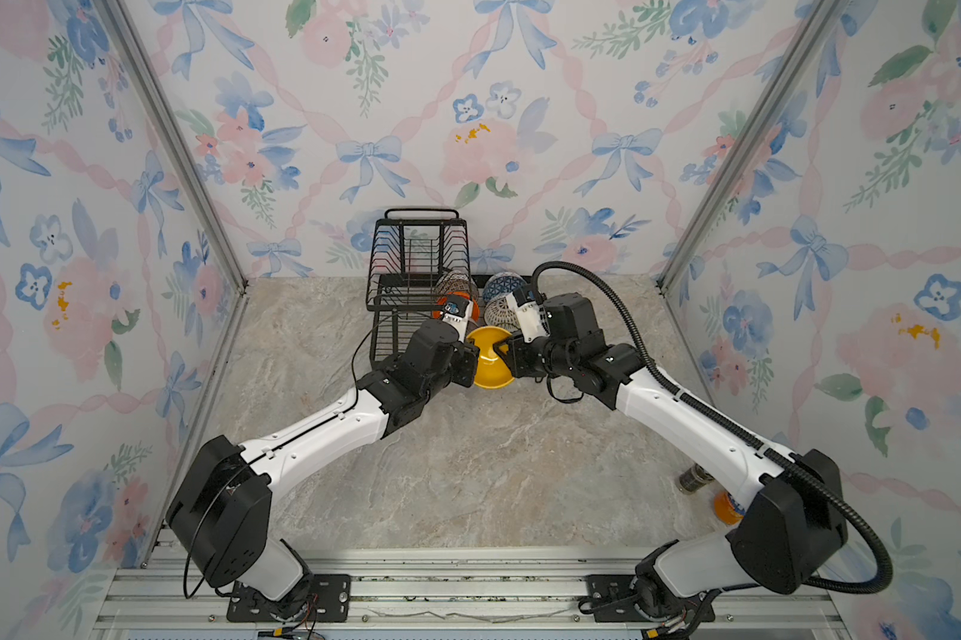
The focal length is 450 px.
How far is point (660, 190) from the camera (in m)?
1.06
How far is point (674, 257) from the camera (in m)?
1.19
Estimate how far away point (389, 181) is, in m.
1.04
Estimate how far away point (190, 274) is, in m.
1.03
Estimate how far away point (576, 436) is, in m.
0.95
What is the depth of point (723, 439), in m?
0.48
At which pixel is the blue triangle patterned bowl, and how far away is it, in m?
(506, 283), 1.155 m
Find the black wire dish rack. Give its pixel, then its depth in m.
(420, 254), 1.205 m
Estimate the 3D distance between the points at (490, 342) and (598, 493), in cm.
37.0
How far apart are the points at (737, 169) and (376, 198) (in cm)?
80.2
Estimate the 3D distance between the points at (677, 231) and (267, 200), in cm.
103.1
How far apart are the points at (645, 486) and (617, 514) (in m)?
0.09
